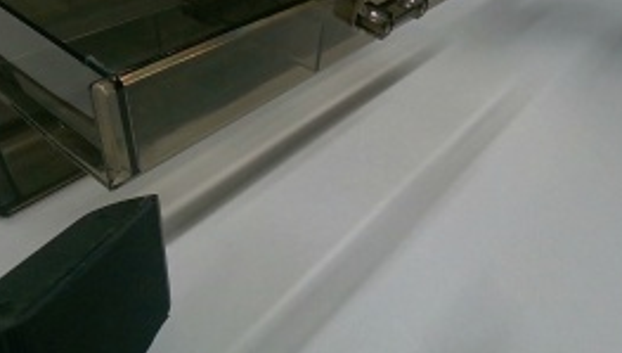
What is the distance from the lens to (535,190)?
23.9 centimetres

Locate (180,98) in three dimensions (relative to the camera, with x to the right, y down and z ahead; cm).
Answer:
(-3.2, -1.9, 13.2)

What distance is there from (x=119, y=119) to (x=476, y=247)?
15.1 centimetres

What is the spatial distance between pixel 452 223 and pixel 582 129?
0.399ft

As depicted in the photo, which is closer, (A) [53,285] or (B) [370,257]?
(A) [53,285]

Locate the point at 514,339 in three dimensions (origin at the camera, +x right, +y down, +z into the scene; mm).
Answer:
(73, 59, 178)

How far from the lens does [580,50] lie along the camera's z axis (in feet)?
1.166

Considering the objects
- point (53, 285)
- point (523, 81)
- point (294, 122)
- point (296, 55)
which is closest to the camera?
point (53, 285)

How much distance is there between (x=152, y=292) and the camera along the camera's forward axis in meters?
0.085

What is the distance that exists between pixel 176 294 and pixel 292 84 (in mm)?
85

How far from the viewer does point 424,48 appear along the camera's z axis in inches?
13.41

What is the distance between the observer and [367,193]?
232 mm

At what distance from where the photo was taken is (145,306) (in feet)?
0.272

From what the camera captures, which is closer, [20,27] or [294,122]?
[20,27]

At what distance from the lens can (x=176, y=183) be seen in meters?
0.230

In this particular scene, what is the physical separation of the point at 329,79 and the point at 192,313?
0.169m

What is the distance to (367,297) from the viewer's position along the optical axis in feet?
0.623

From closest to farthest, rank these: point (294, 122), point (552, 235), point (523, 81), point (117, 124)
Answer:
point (117, 124) → point (552, 235) → point (294, 122) → point (523, 81)

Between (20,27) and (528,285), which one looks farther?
(528,285)

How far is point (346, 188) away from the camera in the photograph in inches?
9.19

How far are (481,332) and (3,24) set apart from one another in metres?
0.173

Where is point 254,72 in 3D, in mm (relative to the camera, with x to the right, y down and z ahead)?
(-16, -30, 149)
